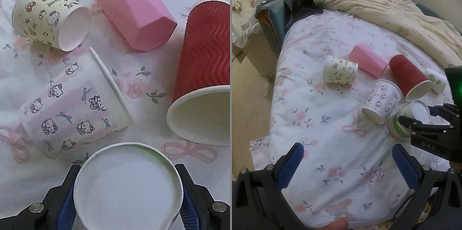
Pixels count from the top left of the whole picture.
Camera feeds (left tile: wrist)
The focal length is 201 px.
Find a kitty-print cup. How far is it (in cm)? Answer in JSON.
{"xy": [70, 110], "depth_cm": 12.5}
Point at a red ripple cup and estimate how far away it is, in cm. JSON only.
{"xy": [220, 65], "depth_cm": 11.1}
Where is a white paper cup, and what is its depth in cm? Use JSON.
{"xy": [127, 195], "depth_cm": 8.6}
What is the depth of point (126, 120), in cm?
13.9
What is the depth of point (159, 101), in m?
0.184
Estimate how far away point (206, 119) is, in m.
0.137
